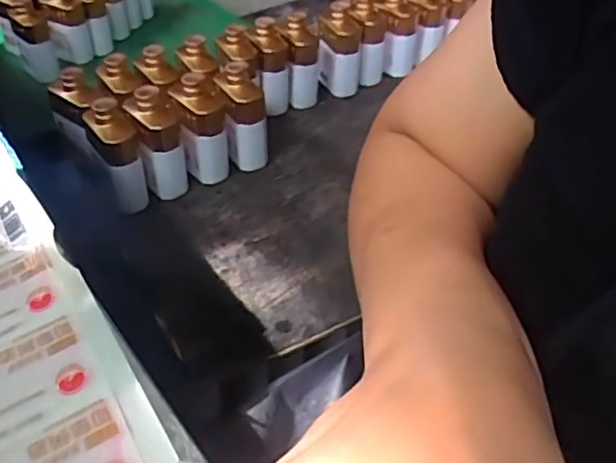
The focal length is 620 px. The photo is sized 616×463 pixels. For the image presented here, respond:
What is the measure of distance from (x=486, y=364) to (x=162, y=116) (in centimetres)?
82.3

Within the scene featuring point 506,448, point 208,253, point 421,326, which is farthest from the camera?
point 208,253

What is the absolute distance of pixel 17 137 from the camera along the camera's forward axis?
3.770ft

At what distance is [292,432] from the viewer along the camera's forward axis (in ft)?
1.317

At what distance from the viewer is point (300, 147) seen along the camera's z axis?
3.601 feet

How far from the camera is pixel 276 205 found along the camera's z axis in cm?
98.0

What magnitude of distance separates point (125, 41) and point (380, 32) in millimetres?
684

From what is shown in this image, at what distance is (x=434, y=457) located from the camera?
144 millimetres

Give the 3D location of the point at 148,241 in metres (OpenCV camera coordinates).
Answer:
(-0.235, 0.015, 0.892)

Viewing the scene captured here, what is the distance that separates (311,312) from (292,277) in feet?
0.218

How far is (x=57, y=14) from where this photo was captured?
1.317 metres

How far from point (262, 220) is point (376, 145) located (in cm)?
63.7

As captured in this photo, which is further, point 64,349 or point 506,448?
point 64,349

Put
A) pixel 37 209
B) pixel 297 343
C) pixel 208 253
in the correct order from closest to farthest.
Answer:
pixel 37 209 < pixel 297 343 < pixel 208 253

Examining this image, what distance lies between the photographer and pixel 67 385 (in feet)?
1.105

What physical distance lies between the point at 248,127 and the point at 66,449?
74.5 centimetres

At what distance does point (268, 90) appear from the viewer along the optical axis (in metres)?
1.148

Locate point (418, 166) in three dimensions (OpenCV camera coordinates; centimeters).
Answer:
(5.1, -3.1, 29.3)

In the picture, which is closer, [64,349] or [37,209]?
[64,349]

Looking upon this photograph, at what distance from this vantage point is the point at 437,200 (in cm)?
26.3

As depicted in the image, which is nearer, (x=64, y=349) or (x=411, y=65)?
(x=64, y=349)

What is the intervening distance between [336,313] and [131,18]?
1.099 meters

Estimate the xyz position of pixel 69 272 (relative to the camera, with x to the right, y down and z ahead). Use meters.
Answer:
(-0.154, 0.026, 0.389)
